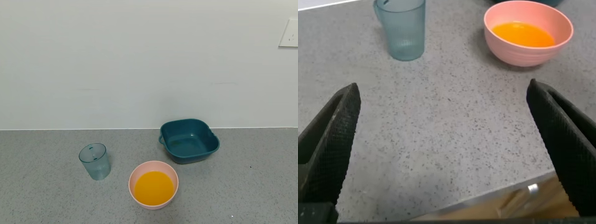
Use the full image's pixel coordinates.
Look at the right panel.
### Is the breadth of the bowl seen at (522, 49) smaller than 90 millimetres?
no

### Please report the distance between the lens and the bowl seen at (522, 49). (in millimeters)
about 345 millimetres

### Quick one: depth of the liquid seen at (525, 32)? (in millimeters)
about 440 millimetres

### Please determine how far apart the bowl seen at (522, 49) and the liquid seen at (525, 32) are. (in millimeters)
about 117 millimetres

